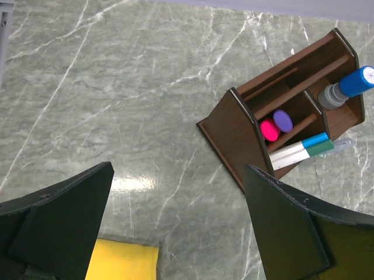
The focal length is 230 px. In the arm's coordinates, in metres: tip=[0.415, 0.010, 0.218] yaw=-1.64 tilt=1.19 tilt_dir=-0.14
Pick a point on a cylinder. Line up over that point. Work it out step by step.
Cylinder: at (349, 87)
Spot straight below the gripper: (158, 193)
Error right in the image ≈ 0.220 m
Error up in the image ≈ 0.121 m
Image right, in the arm's axes = (cos(yaw), sin(yaw)) = (cos(-1.64), sin(-1.64)) = (-0.069, -0.998)
Image up, in the arm's axes = (-sin(yaw), cos(yaw)) = (0.998, -0.069)
Move = error right × image right + error up × image up = 0.220 × (-0.069, -0.998) + 0.121 × (0.998, -0.069) = (0.106, -0.228) m
New position = tip + move = (0.415, 0.010) + (0.106, -0.228) = (0.521, -0.218) m
Length of the move = √(0.106² + (-0.228)²) = 0.251 m
Lined up to begin with (within 0.02 m)? 0.251 ≥ 0.02, so no
